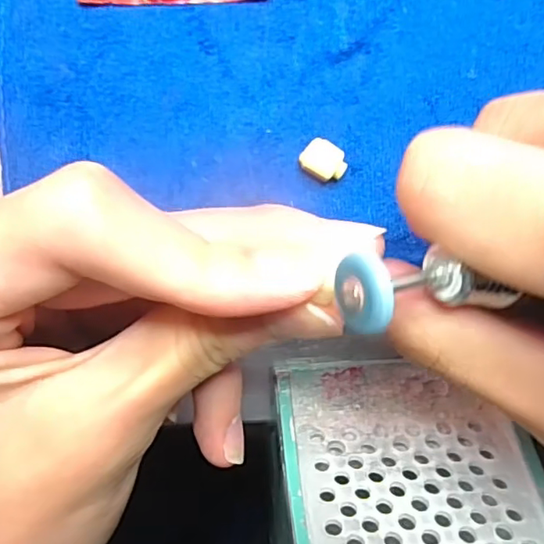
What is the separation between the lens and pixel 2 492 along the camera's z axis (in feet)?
0.365

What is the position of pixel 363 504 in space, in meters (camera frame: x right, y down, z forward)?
(0.025, 0.064, 0.152)

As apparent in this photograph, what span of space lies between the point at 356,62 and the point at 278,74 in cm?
2.5

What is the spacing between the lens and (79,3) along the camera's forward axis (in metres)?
0.180

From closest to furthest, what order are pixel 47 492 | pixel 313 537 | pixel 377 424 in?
pixel 47 492 < pixel 313 537 < pixel 377 424

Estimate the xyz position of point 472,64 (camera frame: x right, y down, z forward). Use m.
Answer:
(0.064, -0.065, 0.189)

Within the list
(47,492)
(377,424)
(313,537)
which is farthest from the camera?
(377,424)

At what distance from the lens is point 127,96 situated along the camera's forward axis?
7.13 inches

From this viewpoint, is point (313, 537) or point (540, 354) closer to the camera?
point (540, 354)

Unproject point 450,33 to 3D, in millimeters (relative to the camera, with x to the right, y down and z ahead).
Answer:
(56, -74, 189)

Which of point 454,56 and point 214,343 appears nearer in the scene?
point 214,343

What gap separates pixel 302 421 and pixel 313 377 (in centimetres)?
1.4

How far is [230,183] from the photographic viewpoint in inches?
7.19

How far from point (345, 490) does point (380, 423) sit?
0.087 ft

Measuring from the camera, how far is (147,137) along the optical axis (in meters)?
0.181

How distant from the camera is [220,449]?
0.141 meters

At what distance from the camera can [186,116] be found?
0.596 ft

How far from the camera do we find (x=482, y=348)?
4.48 inches

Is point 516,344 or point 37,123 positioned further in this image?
point 37,123

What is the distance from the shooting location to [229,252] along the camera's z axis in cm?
10.4

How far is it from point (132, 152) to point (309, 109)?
5.7 cm

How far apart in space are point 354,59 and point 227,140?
4.7cm

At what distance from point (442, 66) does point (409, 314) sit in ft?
0.352
